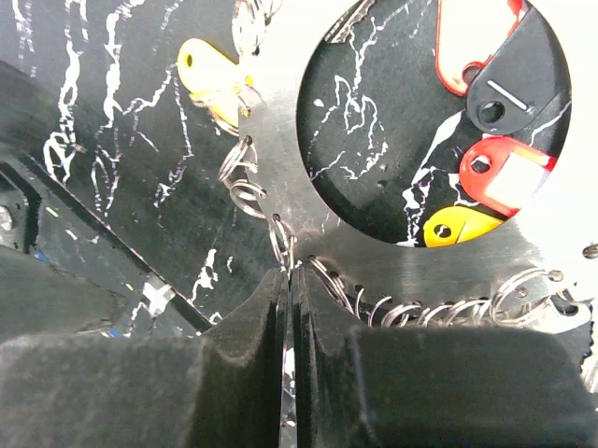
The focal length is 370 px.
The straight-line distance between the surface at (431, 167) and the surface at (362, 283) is 2.2 inches.
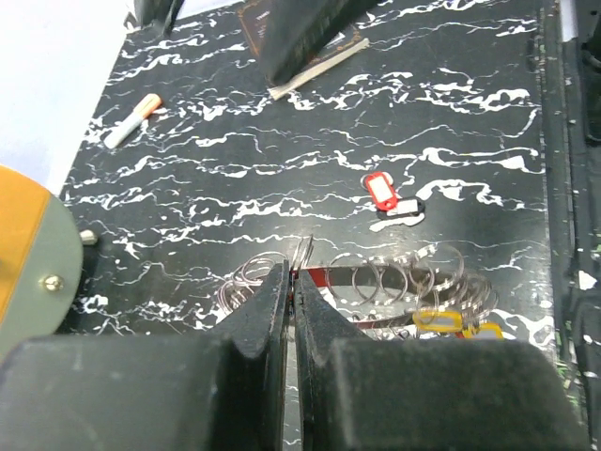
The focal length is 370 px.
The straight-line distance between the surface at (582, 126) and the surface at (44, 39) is 30.8 inches.
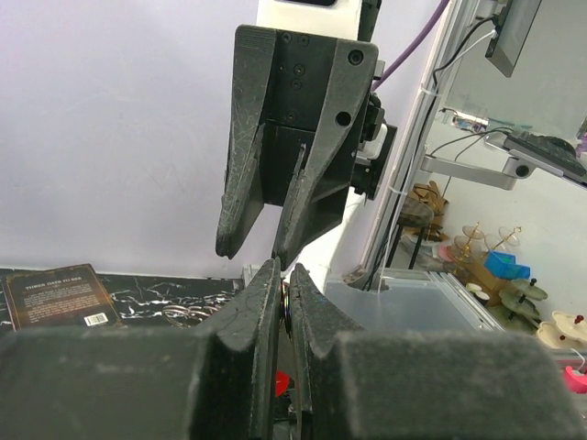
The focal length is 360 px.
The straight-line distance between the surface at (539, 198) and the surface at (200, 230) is 89.5 inches.
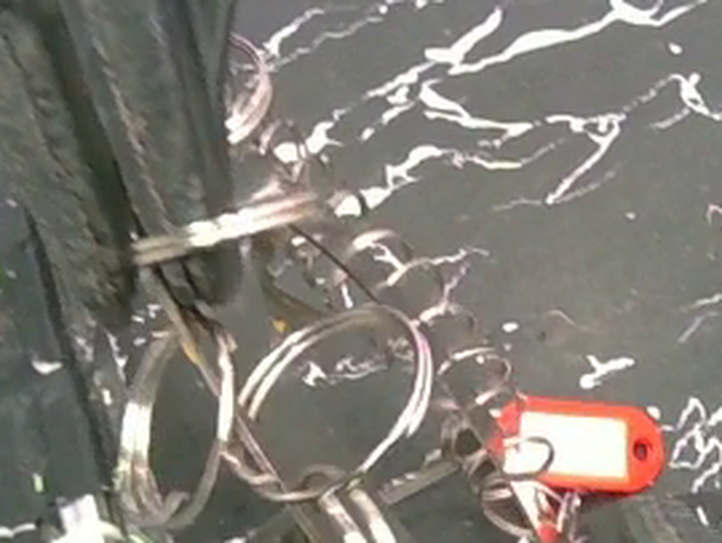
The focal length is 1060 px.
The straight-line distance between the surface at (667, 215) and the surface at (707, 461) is 3.3 inches.
